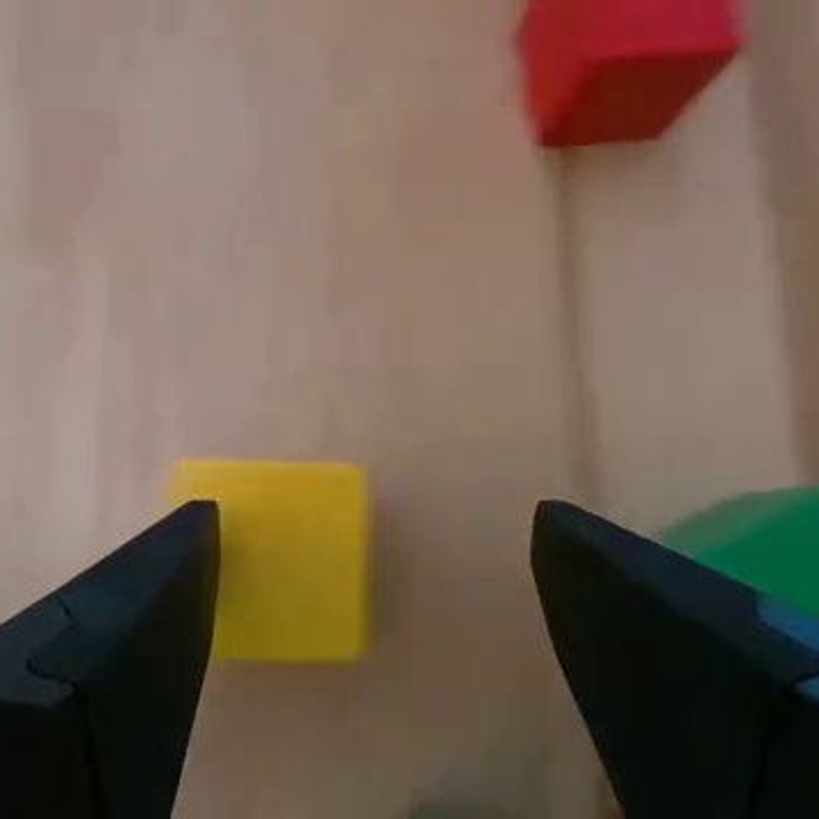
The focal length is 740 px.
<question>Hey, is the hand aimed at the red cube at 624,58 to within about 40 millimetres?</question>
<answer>No</answer>
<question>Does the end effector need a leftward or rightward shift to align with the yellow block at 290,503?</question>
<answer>Easy: left.</answer>
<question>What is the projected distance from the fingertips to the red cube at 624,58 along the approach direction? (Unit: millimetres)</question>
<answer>Something like 51 millimetres.</answer>
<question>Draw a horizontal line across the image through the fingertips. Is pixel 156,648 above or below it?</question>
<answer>Pixel 156,648 appears below the fingertips in the image.</answer>
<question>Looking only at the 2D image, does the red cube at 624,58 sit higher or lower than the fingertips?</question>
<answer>The red cube at 624,58 is higher in the 2D image.</answer>
